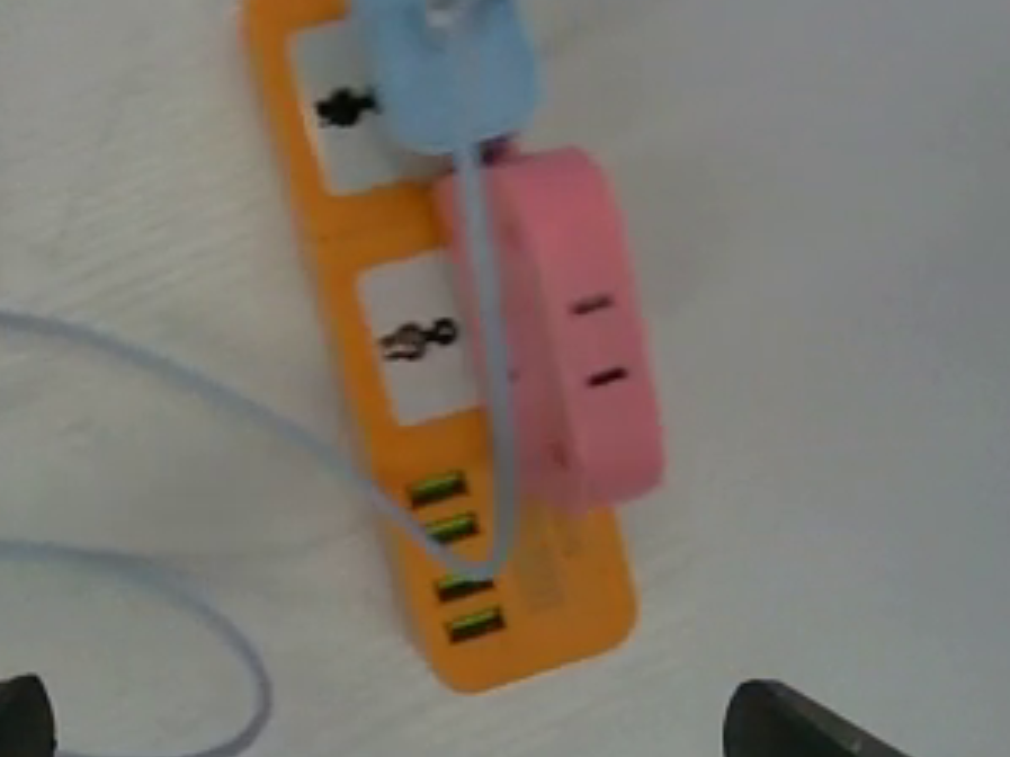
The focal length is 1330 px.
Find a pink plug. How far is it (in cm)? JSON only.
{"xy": [579, 346], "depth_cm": 22.5}
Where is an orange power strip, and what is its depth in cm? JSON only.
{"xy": [555, 609], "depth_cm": 29.3}
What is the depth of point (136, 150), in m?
0.29
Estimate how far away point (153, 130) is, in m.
0.29
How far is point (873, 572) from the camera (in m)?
0.33
